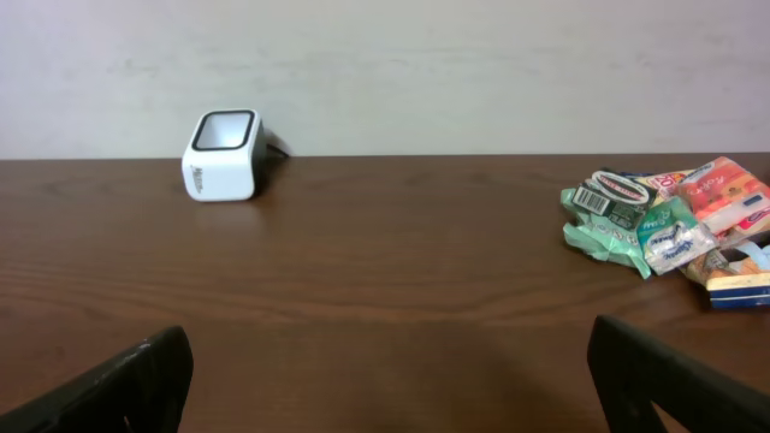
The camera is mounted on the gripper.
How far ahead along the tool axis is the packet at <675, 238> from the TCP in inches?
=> about 9.5 inches
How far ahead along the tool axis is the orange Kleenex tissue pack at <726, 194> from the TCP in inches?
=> about 10.2 inches
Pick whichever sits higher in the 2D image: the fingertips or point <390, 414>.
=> the fingertips
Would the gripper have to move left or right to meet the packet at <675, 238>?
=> right
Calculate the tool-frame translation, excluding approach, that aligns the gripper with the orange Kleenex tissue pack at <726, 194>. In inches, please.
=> 12.3 inches to the right, then 2.3 inches down
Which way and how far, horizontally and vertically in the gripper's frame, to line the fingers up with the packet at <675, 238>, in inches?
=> 10.5 inches to the right, then 3.7 inches down
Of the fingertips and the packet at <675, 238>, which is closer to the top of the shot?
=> the packet at <675, 238>
